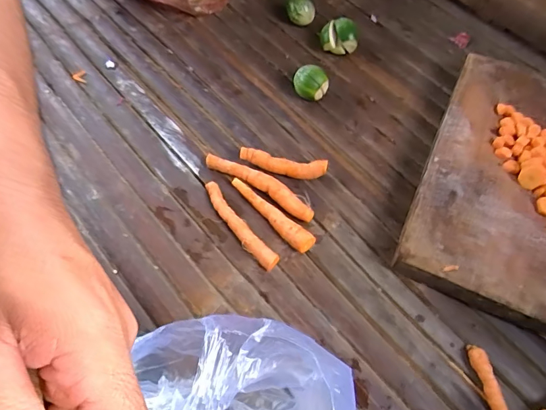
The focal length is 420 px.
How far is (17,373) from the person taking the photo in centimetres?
13.3

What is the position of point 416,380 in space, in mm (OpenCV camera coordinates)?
(121, 147, 349)

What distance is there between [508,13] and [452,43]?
76 millimetres

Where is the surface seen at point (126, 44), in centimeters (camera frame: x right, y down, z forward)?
(-18.7, -20.6, 53.2)

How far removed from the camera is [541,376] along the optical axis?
358 mm

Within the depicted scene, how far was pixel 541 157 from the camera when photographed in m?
0.410

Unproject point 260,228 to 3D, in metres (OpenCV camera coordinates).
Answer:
(-0.012, 0.023, 0.409)

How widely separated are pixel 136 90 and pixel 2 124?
1.109 feet

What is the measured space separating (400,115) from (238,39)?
228 mm

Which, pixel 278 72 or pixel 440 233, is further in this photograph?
pixel 278 72

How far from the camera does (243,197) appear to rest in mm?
421

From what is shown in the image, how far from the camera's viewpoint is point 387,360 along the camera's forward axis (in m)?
0.356

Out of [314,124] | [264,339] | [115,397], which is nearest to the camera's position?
[115,397]

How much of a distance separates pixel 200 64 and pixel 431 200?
317 millimetres

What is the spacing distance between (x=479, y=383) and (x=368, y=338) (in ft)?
0.317

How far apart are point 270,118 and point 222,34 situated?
152 mm

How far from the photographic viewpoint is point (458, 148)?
0.420m

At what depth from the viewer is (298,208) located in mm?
406

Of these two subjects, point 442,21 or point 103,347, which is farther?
point 442,21

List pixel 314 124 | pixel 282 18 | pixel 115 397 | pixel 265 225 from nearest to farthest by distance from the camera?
1. pixel 115 397
2. pixel 265 225
3. pixel 314 124
4. pixel 282 18

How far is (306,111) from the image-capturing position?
483mm

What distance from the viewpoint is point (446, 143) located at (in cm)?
42.0
